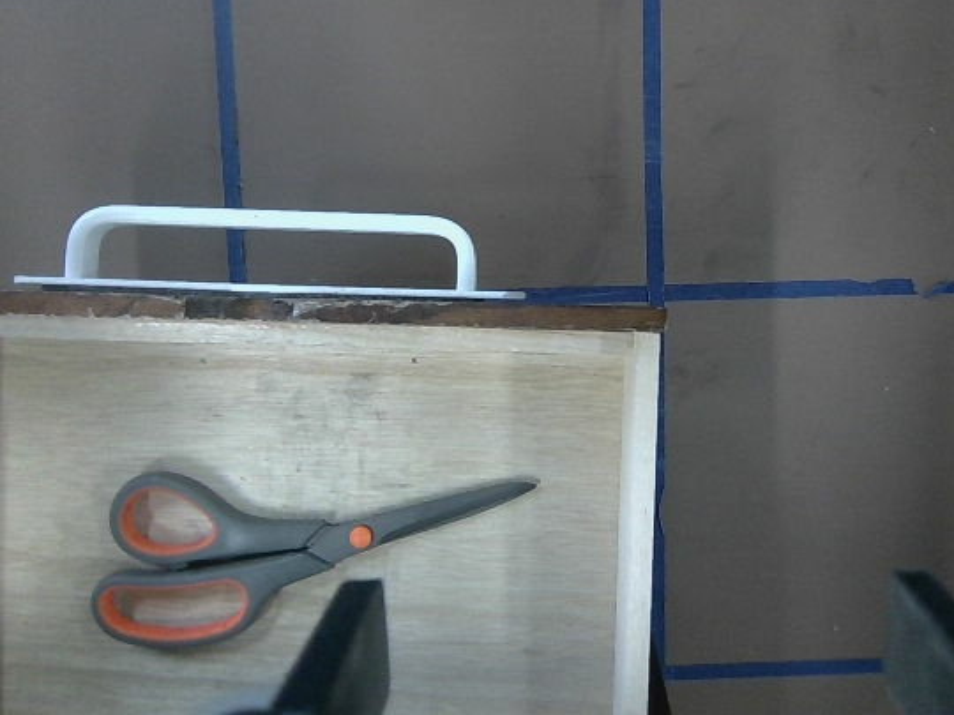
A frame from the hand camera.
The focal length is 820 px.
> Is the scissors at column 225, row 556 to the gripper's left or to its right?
Left
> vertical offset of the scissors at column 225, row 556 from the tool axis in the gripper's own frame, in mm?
Down by 80 mm
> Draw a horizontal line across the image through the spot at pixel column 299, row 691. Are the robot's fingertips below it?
No
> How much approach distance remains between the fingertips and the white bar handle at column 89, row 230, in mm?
182 mm
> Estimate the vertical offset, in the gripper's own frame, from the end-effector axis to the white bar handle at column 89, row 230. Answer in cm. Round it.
Up by 7 cm
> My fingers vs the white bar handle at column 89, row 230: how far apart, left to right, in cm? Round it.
Left by 21 cm
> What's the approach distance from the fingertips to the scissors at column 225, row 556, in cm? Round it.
20 cm
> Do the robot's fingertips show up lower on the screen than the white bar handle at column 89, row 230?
Yes
